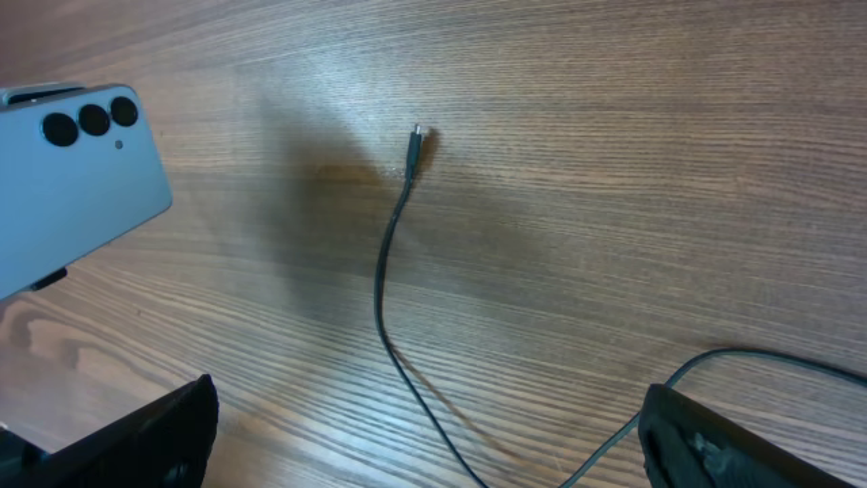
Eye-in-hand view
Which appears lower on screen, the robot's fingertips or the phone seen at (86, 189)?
the robot's fingertips
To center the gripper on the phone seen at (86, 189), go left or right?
left
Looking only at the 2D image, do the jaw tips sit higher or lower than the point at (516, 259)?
lower
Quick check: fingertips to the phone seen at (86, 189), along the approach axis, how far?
~123 millimeters
